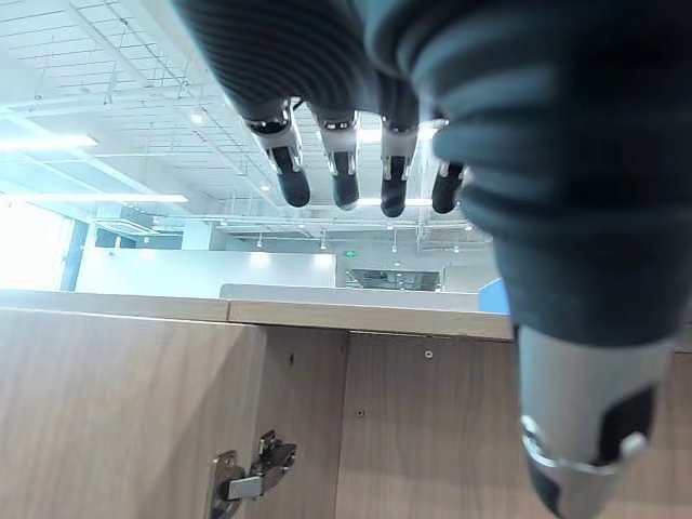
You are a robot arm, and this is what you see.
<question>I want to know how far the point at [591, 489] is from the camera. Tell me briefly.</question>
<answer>Close to 2.9 in.</answer>
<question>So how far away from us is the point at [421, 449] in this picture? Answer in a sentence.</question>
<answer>I'd say 17.8 in.</answer>
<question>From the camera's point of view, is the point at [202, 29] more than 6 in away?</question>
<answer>No.</answer>
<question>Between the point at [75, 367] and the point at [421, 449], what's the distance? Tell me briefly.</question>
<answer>approx 15.7 in</answer>
